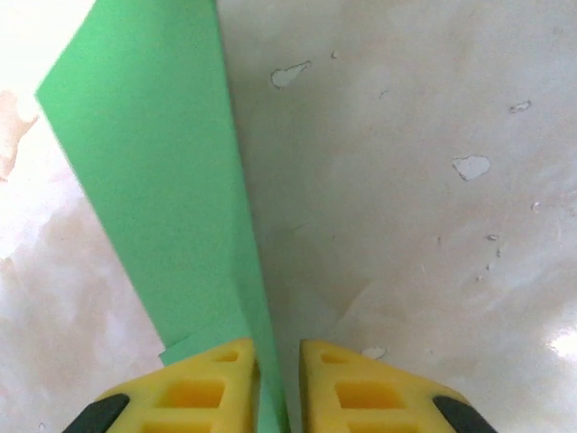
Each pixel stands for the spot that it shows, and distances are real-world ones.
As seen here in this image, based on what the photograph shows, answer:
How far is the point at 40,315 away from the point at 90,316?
0.030m

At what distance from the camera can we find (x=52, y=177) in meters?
0.146

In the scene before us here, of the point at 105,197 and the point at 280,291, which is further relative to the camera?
the point at 105,197

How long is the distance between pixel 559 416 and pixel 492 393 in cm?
1.4

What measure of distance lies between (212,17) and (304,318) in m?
0.094

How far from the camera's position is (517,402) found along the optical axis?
3.58 inches

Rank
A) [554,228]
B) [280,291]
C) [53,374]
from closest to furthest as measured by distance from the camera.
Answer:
[554,228] < [280,291] < [53,374]

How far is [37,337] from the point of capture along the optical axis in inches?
6.16

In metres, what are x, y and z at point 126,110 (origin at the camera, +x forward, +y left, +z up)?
(0.127, 0.055, 0.036)

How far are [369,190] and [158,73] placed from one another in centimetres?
7.8

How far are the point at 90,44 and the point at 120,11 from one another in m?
0.017

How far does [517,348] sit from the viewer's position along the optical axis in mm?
90

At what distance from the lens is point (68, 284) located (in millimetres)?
147

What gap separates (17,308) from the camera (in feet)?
0.525

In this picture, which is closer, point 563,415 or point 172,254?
point 563,415

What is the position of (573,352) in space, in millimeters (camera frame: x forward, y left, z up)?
(86, -65, -31)

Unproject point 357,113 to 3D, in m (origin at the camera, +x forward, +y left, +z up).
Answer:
(0.100, -0.018, 0.027)

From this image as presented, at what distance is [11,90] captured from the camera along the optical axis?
0.495 ft

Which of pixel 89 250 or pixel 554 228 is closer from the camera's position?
pixel 554 228

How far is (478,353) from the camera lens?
9.3 cm

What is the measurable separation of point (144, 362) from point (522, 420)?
0.118 m

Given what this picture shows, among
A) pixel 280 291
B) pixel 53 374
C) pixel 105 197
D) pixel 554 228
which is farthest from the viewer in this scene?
pixel 53 374

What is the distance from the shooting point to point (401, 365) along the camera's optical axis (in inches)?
3.96
